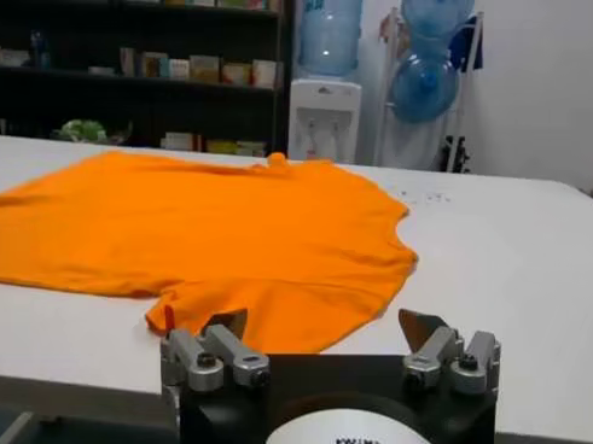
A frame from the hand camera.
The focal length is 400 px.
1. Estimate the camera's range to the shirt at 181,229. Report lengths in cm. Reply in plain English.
The depth of the shirt at 181,229 is 46.6 cm.
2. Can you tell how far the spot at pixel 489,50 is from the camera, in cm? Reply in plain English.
From where the picture was taken, the spot at pixel 489,50 is about 184.6 cm away.
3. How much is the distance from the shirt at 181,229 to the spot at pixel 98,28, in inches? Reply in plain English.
The distance separating the shirt at 181,229 and the spot at pixel 98,28 is roughly 80.8 in.
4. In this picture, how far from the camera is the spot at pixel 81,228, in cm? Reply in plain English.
The spot at pixel 81,228 has a depth from the camera of 45.5 cm.
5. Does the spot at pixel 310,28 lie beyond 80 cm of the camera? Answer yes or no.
yes
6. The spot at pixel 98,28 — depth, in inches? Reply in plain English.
The distance between the lens and the spot at pixel 98,28 is 80.3 in.
